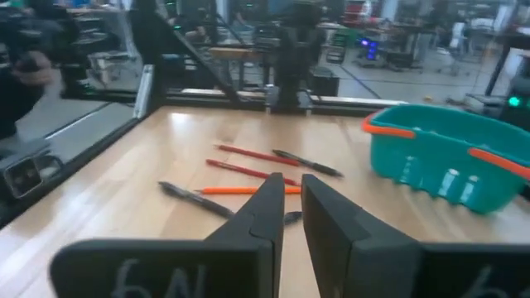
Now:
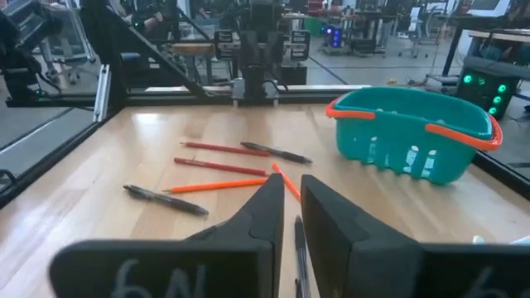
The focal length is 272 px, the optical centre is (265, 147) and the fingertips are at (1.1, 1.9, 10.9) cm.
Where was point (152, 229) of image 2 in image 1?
[183, 227]
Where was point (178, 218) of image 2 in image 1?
[208, 218]
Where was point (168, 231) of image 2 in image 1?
[198, 231]
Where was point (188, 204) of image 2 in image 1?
[218, 205]
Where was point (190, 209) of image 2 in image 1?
[219, 211]
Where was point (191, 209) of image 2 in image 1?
[221, 211]
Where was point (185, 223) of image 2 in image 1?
[214, 224]
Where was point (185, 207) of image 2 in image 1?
[215, 208]
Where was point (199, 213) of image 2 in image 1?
[229, 216]
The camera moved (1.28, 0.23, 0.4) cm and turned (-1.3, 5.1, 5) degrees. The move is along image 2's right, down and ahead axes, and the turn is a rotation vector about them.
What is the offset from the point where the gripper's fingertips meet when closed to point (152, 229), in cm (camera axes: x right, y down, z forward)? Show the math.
Same point in image 1: (183, 227)
Lens distortion: small
Corrected for the turn = (183, 227) rotated by (1.3, -5.1, -5) degrees = (164, 231)
Parallax in x = 164 - 152 = 12 px
Pixels from centre = 164 - 265 = -101 px
Depth = (focal length × move right - pixels from centre × move ahead) / parallax = (272 × 1.28 - (-101) × 0.4) / 12 = (348.16 - (-40.4)) / 12 = 388.56 / 12 = 32.4 cm
Right of the camera = (x - centre x) × depth / focal length = (152 - 265) × 32.4 / 272 = -13.5 cm
Down from the camera = (y - centre y) × depth / focal length = (229 - 147) × 32.4 / 272 = 9.8 cm
From the fingertips = (right, down, depth) - fingertips = (-13.5, 9.8, 32.4) - (1.1, 1.9, 10.9) = (-14.6, 7.9, 21.5) cm
Would closing now pinch that exact spot? no
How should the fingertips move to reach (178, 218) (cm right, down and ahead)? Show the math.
Same point in image 1: (208, 218)
Lens distortion: small
Corrected for the turn = (208, 218) rotated by (1.3, -5.1, -5) degrees = (189, 219)
Parallax in x = 189 - 178 = 11 px
Pixels from centre = 189 - 265 = -76 px
Depth = (focal length × move right - pixels from centre × move ahead) / parallax = (272 × 1.28 - (-76) × 0.4) / 11 = (348.16 - (-30.4)) / 11 = 378.56 / 11 = 34.4 cm
Right of the camera = (x - centre x) × depth / focal length = (178 - 265) × 34.4 / 272 = -11.0 cm
Down from the camera = (y - centre y) × depth / focal length = (218 - 147) × 34.4 / 272 = 9.0 cm
From the fingertips = (right, down, depth) - fingertips = (-11.0, 9.0, 34.4) - (1.1, 1.9, 10.9) = (-12.1, 7.1, 23.5) cm
Would closing now pinch that exact spot? no
